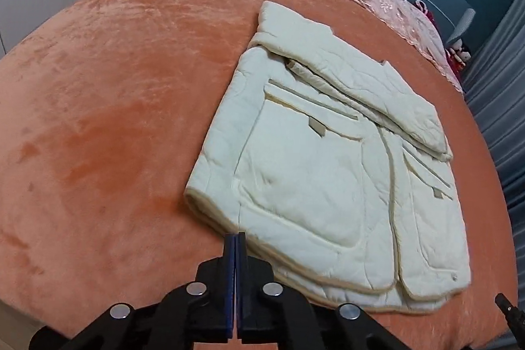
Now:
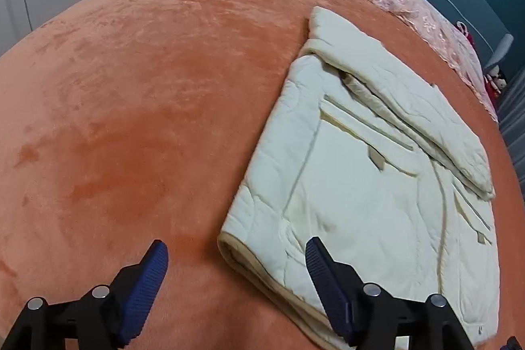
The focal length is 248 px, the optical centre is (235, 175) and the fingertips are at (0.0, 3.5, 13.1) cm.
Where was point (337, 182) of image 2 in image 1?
[279, 147]
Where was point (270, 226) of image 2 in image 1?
[223, 182]
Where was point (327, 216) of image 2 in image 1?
[270, 173]
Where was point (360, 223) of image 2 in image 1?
[302, 178]
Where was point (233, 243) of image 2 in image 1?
[195, 196]
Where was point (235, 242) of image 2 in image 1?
[196, 195]
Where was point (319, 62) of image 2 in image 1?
[265, 52]
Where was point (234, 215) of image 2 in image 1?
[194, 175]
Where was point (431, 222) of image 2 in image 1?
[378, 178]
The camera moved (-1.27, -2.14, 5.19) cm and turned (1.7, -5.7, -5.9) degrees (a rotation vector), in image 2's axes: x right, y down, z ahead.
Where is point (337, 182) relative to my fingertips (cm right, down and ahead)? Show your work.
In image 1: (279, 147)
Lens distortion: too large to triangulate
Depth by eye ~ 19.6 cm
Right of the camera ~ 8.6 cm
Down from the camera ~ 0.5 cm
From the fingertips = (right, down, depth) - fingertips = (8.6, 0.5, 19.6) - (0.0, 3.5, 13.1) = (8.6, -3.0, 6.5) cm
Is that point where the fingertips would close? no
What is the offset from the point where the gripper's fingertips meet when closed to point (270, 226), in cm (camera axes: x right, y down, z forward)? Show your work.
In image 1: (223, 182)
Lens distortion: small
Corrected for the turn = (223, 182) rotated by (-1.7, 5.7, 5.9) degrees = (247, 189)
Parallax in y = 189 - 226 = -37 px
Pixels from centre = 189 - 175 = 14 px
Depth = (focal length * move down - pixels from centre * move ahead) / parallax = (248 * (-2.14) - 14 * 5.19) / (-37) = (-530.72 - 72.66) / (-37) = -603.38 / (-37) = 16.3 cm
Right of the camera = (x - centre x) * depth / focal length = (270 - 235) * 16.3 / 248 = 2.3 cm
Down from the camera = (y - centre y) * depth / focal length = (226 - 175) * 16.3 / 248 = 3.4 cm
From the fingertips = (right, down, depth) - fingertips = (2.3, 3.4, 16.3) - (0.0, 3.5, 13.1) = (2.3, -0.1, 3.2) cm
Is that point where the fingertips would close? no
